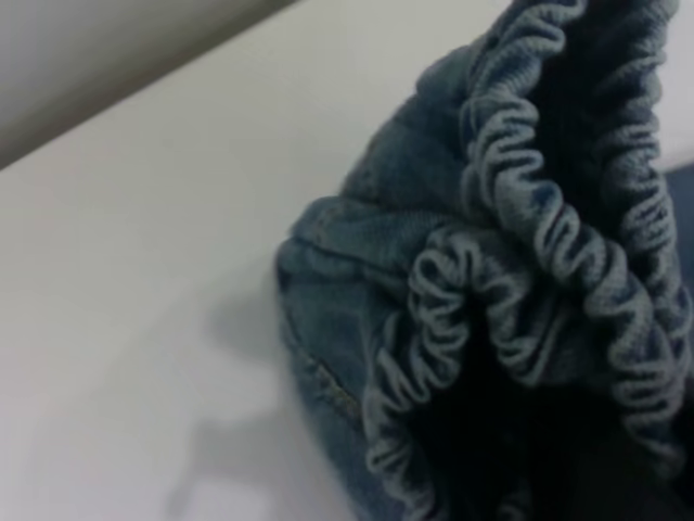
In this image, the depth of pixel (214, 92) is roughly thirty-one centimetres.
The distance from pixel (258, 201) to pixel (205, 354) is seven centimetres.
Pixel (258, 201) lies at roughly thirty centimetres from the camera.
The vector from pixel (218, 231) to pixel (241, 391) has a length of seven centimetres.
